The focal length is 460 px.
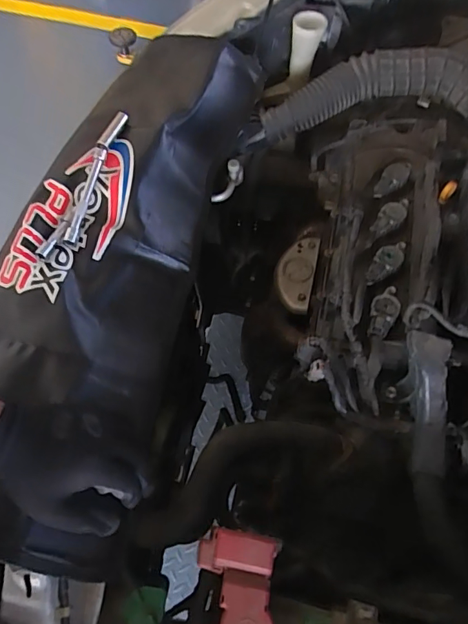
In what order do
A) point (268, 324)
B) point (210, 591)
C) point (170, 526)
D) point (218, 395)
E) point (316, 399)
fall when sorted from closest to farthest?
point (170, 526) < point (210, 591) < point (316, 399) < point (268, 324) < point (218, 395)

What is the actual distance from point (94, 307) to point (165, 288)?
0.348 feet

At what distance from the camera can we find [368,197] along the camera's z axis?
0.729 metres

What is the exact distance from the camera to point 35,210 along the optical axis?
597 mm

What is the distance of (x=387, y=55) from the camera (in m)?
0.807

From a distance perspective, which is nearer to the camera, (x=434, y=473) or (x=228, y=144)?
(x=434, y=473)

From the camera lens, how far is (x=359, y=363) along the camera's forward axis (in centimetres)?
57.4

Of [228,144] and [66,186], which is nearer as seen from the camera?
[66,186]

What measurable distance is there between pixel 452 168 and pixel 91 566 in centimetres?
73.9

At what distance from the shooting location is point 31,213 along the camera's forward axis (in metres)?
0.594

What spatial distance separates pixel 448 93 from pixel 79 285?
73.0cm

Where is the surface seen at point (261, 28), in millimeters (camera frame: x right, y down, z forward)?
(48, -506, 821)

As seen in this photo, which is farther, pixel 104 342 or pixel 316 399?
pixel 316 399

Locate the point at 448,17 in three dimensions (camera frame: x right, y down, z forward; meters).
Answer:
(0.490, -0.673, 1.071)

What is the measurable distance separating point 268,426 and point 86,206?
37.6cm

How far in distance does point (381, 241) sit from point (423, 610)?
1.502 feet

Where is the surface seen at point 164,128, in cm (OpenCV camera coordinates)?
(-10.1, -26.5, 65.7)

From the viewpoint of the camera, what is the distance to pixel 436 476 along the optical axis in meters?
0.530

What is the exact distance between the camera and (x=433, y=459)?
539 mm

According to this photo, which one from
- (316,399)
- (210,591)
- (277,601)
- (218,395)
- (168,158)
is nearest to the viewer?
(277,601)

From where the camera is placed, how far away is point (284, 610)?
0.433m

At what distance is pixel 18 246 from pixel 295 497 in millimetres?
552

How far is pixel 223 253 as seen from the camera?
1.260 m
